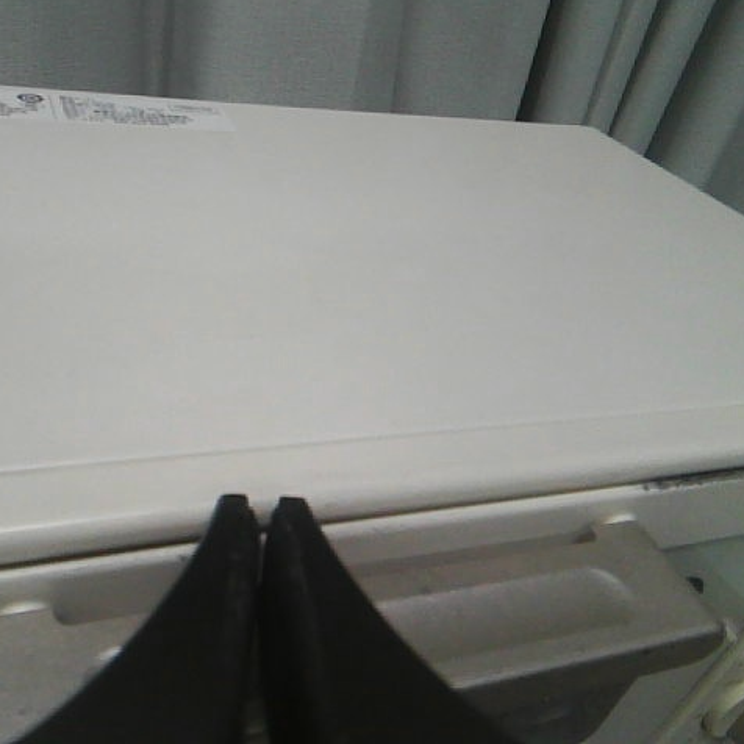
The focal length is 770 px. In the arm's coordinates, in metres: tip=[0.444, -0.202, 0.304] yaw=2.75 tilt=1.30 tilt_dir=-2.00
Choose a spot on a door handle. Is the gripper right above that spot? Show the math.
Door handle: at (515, 594)
Where the gripper would land: (259, 562)
Offset right in the image ≈ 0.048 m
Offset up in the image ≈ 0.009 m (as if seen from straight overhead; perspective puts the point's pixel below the landing spot)
Image right, in the arm's axes = (cos(yaw), sin(yaw)) = (cos(2.75), sin(2.75)) = (-0.924, 0.382)
Image up, in the arm's axes = (-sin(yaw), cos(yaw)) = (-0.382, -0.924)
Move = offset right × image right + offset up × image up = 0.048 × (-0.924, 0.382) + 0.009 × (-0.382, -0.924) = (-0.048, 0.010) m
Target = tip + move = (0.444, -0.202) + (-0.048, 0.010) = (0.396, -0.192) m
Distance to move = √((-0.048)² + 0.010²) = 0.049 m
Lined up (within 0.02 m)? 0.049 ≥ 0.02, so no
